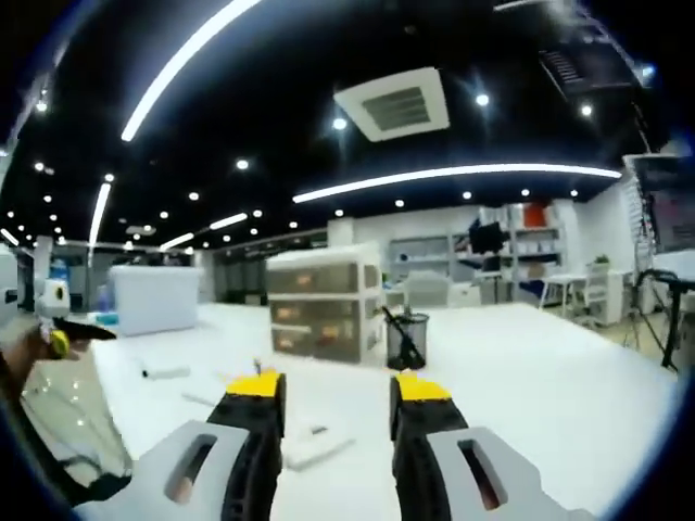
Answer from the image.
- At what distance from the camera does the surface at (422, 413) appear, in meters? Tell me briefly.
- The depth of the surface at (422, 413) is 0.068 m.
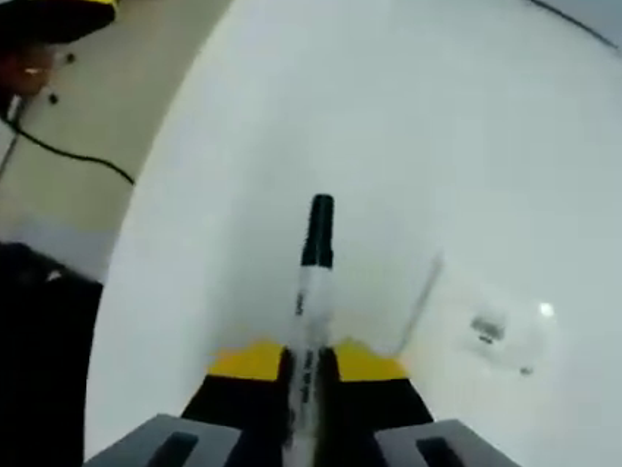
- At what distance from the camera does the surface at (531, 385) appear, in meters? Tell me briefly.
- The depth of the surface at (531, 385) is 0.115 m.
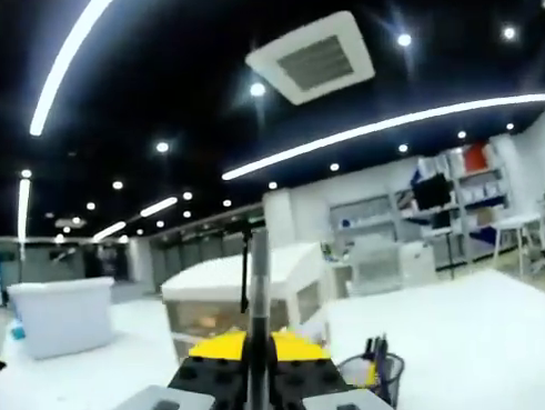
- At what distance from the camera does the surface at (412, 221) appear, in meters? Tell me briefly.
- The depth of the surface at (412, 221) is 4.172 m.
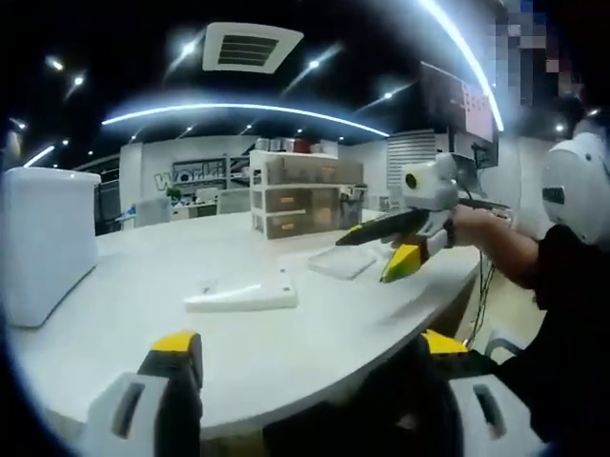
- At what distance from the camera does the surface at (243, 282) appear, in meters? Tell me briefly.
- The depth of the surface at (243, 282) is 0.273 m.
